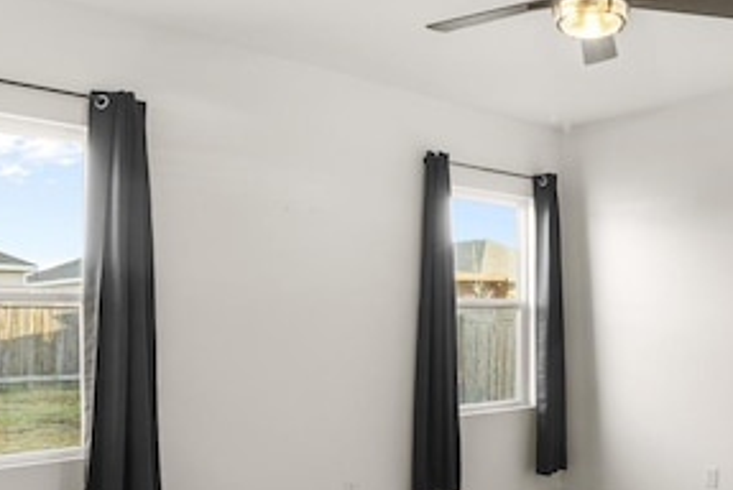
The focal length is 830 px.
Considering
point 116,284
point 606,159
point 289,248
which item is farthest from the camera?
point 606,159

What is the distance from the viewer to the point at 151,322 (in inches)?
147

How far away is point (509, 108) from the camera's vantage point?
514 centimetres

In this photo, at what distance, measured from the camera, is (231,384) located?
4.10 m

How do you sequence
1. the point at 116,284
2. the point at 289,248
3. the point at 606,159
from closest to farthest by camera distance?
the point at 116,284, the point at 289,248, the point at 606,159

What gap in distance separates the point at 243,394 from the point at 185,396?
0.30 meters

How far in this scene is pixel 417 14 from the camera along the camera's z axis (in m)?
3.67

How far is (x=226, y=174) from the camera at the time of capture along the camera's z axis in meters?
4.16

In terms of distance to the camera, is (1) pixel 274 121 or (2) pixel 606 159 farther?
(2) pixel 606 159

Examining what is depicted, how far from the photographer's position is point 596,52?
3090 mm

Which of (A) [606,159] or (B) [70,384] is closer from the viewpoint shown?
(B) [70,384]

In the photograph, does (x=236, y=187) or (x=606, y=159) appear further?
(x=606, y=159)

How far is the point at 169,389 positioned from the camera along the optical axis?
12.9 feet

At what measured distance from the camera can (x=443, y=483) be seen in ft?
15.3

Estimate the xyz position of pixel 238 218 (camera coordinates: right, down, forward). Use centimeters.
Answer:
(-60, -12, 418)

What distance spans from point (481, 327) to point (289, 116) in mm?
1868

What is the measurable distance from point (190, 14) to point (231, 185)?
0.79m

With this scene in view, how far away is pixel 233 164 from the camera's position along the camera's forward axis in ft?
13.7

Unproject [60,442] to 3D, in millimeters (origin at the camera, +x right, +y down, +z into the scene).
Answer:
(-1274, 849, 3694)

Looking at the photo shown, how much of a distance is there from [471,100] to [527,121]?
2.01 ft

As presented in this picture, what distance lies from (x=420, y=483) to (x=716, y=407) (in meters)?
1.77

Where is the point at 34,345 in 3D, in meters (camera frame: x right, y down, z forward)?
(-1.36, 0.44, 3.70)

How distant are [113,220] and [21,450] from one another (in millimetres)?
1015
